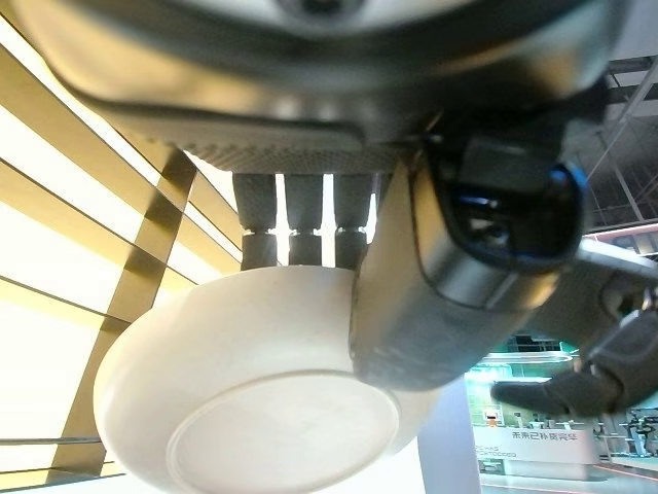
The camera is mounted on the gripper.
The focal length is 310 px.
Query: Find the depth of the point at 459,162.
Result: 5.5 cm.
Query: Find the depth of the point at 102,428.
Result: 9.3 cm.
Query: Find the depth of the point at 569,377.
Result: 17.5 cm.
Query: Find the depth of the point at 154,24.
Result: 4.5 cm.
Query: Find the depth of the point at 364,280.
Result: 8.2 cm.
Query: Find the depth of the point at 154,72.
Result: 5.1 cm.
